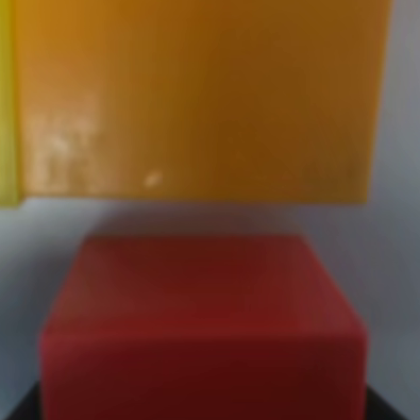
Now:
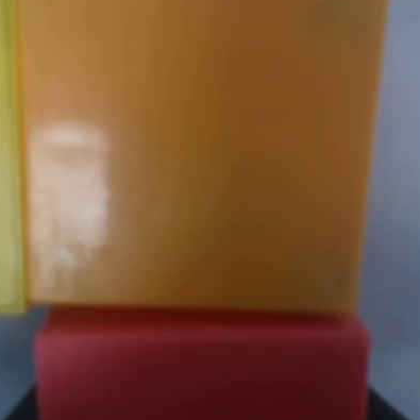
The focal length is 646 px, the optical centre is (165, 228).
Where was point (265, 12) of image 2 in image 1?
out of view
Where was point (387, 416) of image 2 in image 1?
on the gripper
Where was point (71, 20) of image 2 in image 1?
out of view
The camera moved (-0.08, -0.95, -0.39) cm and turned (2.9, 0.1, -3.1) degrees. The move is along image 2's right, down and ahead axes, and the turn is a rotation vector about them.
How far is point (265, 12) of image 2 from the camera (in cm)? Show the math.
Match in image 1: out of view, so can't triangulate
Depth by eye: about 7.6 cm
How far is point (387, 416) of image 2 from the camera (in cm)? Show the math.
Match in image 1: it moves with the camera, so can't triangulate
Depth by eye: about 9.8 cm
